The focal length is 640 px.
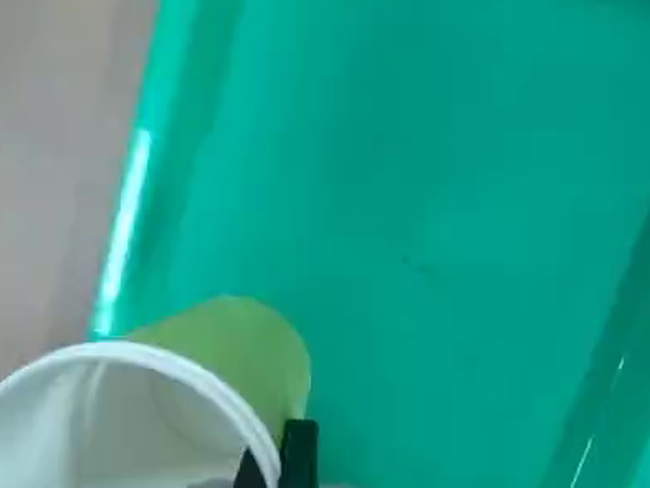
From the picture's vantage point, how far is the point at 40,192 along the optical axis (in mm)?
303

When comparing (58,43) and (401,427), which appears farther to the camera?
(401,427)

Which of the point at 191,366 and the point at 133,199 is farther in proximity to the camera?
the point at 133,199

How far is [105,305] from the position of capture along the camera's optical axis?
10.87 inches

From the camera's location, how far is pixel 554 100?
0.281 metres

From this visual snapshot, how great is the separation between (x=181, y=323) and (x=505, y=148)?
0.179 m

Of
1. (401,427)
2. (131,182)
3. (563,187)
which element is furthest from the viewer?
(401,427)

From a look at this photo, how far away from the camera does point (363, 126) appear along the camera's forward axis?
28.8cm

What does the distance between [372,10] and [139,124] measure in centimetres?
11.1

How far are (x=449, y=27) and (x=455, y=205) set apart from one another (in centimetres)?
7.8

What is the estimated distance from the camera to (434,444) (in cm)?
31.3

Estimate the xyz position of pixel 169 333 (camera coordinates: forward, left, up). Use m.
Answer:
(0.151, 0.037, -0.021)

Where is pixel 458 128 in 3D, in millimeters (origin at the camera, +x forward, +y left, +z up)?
(286, -60, 52)

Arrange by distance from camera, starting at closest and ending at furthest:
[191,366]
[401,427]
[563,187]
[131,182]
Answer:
[191,366]
[131,182]
[563,187]
[401,427]

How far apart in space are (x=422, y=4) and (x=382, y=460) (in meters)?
0.215

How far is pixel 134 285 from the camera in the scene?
28.0 cm

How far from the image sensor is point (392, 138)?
28.8 centimetres

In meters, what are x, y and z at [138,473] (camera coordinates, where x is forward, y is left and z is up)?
(0.174, 0.051, -0.063)

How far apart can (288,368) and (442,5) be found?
174 millimetres

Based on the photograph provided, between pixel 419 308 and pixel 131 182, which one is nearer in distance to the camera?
pixel 131 182

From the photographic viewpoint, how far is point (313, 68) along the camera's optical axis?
11.21 inches

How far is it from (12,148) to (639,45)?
28.6cm

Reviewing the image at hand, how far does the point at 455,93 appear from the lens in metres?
0.283
